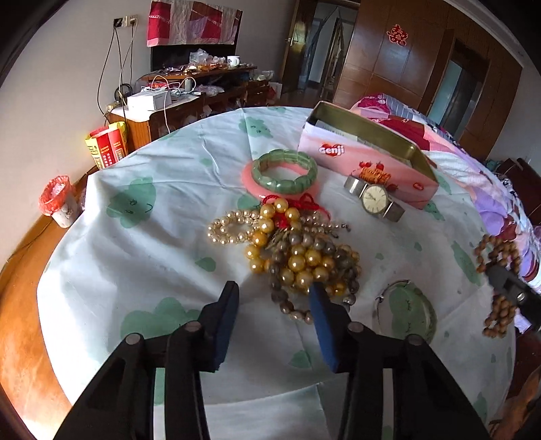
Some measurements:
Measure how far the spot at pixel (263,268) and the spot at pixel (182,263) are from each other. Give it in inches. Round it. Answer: Roughly 2 inches
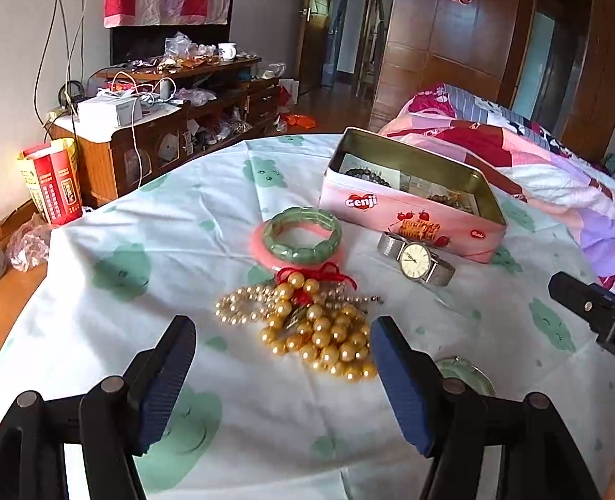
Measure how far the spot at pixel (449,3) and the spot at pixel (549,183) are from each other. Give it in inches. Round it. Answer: Roughly 101 inches
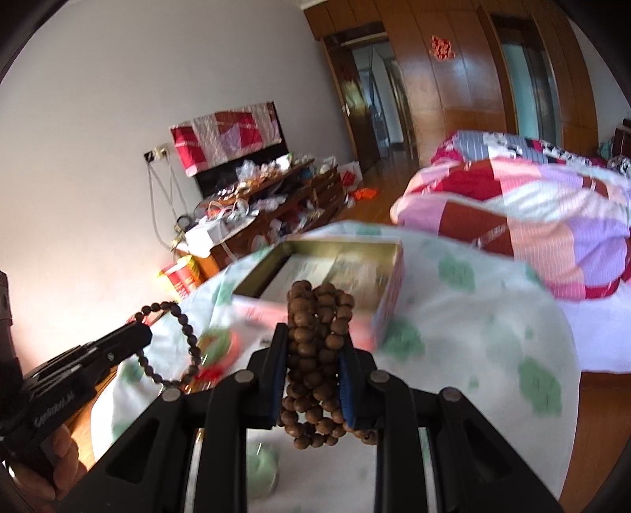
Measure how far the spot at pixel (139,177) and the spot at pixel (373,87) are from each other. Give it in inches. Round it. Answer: Roughly 146 inches
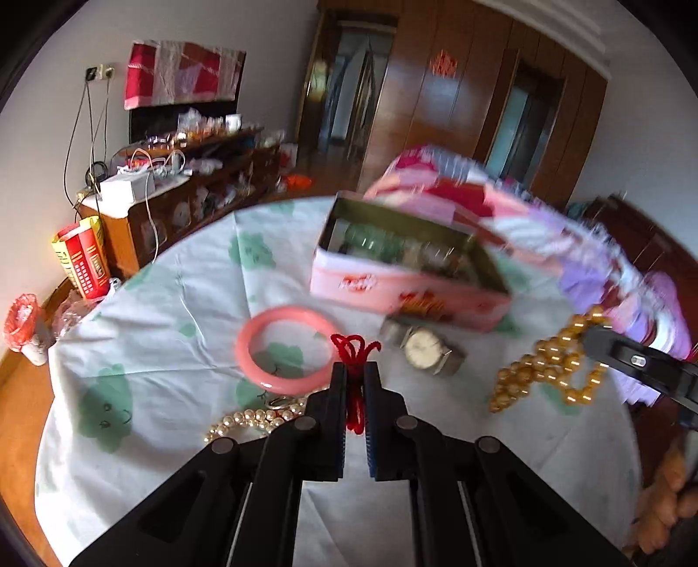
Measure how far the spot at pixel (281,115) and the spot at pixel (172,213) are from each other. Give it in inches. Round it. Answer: Roughly 75 inches
